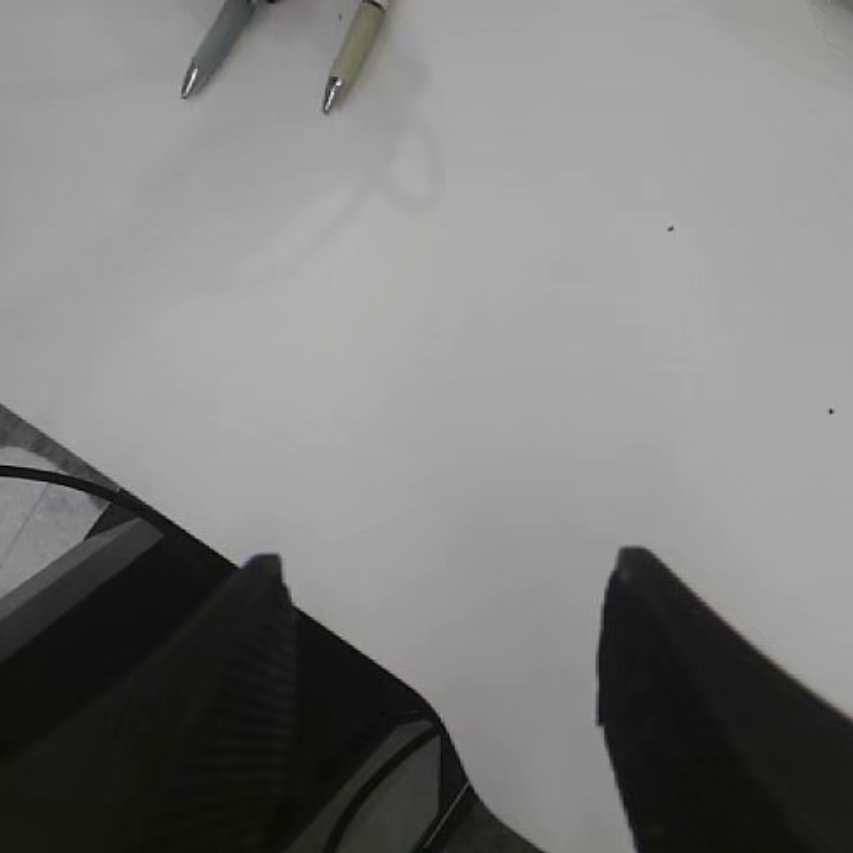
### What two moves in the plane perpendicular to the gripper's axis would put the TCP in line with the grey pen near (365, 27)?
left by 28 mm / up by 59 mm

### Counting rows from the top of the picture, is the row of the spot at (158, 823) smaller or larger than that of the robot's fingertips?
larger

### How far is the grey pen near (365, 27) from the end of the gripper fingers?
approximately 352 mm

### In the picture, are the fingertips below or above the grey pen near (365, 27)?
below

